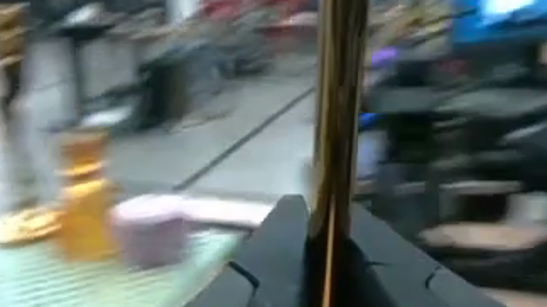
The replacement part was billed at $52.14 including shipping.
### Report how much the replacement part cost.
The replacement part cost $52.14.

### How far away from the viewer does point [367, 287] sit?
0.076 m

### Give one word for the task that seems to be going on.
grasping

### Pick the farther one: point [377, 262] or point [85, 272].
Point [85, 272]

### What's the z-distance of point [497, 206] from the camera?
0.541 m

### Camera distance of the gold candle stick holder at [343, 19]?
0.071 m

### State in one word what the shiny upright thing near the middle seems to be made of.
metal

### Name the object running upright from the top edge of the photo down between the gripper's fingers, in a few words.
a shiny gold pole

